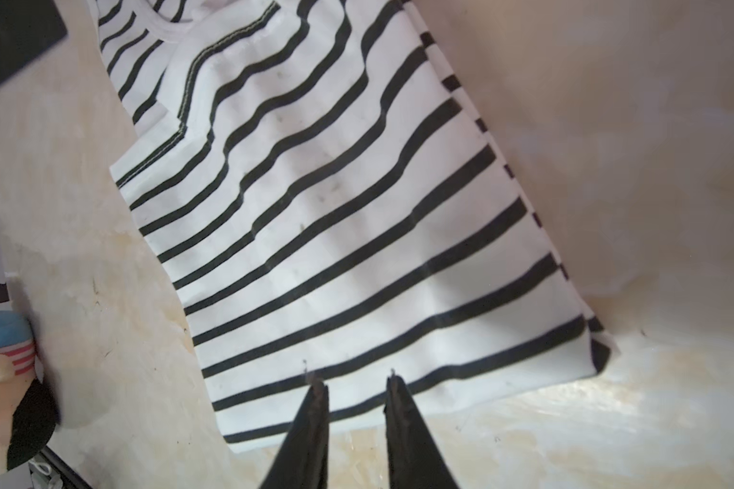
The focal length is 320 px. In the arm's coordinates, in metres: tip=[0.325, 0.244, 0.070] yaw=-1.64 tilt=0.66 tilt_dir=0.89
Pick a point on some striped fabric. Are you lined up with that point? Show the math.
Striped fabric: pixel (338, 222)
Going straight down, the gripper lands at: (414, 329)
Gap right in the image ≈ -0.035 m
Gap up in the image ≈ 0.041 m
Image right, in the arm's axes = (cos(yaw), sin(yaw)) = (cos(-1.64), sin(-1.64)) = (-0.069, -0.998)
Image up, in the arm's axes = (-sin(yaw), cos(yaw)) = (0.998, -0.069)
Move = gap right × image right + gap up × image up = -0.035 × (-0.069, -0.998) + 0.041 × (0.998, -0.069) = (0.043, 0.032) m
Goal = tip + move = (0.325, 0.244) + (0.043, 0.032) = (0.368, 0.276) m
Distance to move = √(0.043² + 0.032²) = 0.054 m
Lined up (within 0.02 m)? 0.054 ≥ 0.02, so no
